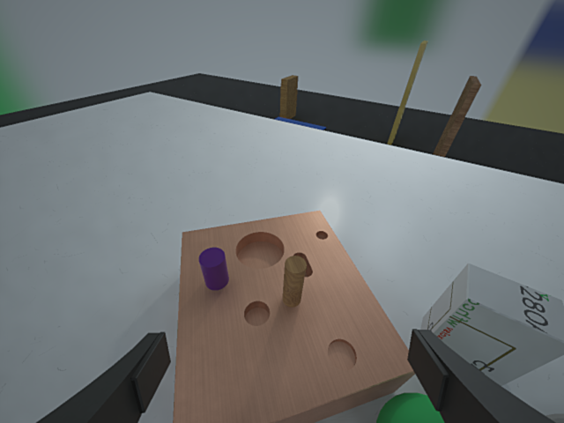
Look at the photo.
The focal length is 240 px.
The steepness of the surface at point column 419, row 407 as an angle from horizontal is 38 deg.
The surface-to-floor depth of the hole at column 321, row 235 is 0.6 cm.
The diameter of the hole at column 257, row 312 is 1.9 cm.
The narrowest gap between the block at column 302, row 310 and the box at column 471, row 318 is 3.8 cm.
